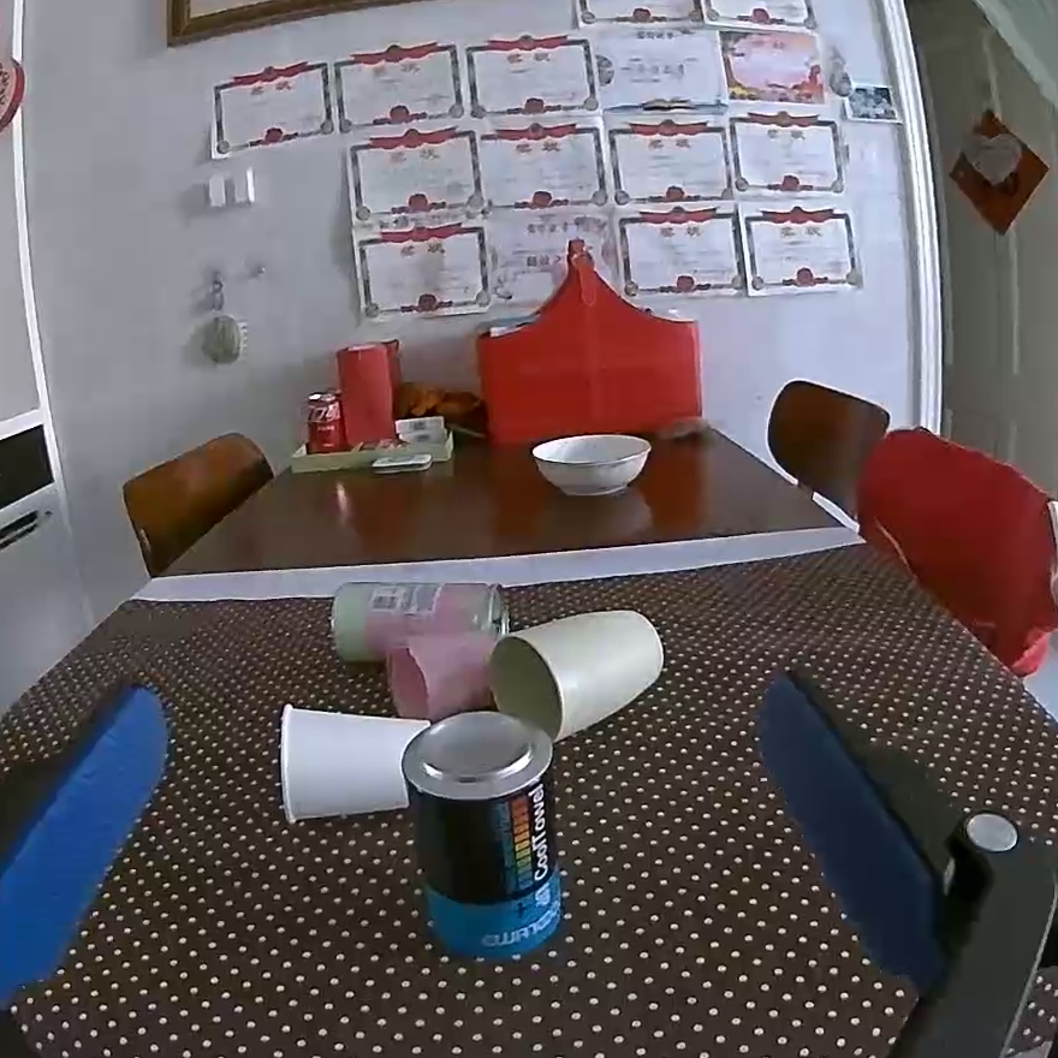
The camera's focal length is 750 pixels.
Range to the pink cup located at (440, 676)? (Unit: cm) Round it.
49 centimeters.
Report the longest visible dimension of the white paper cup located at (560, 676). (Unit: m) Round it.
0.12 meters.
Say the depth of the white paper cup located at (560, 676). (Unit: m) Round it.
0.44 meters.
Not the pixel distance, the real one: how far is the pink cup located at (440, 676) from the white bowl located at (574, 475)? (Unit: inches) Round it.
22 inches.
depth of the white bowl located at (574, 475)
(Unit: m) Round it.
1.01 meters.
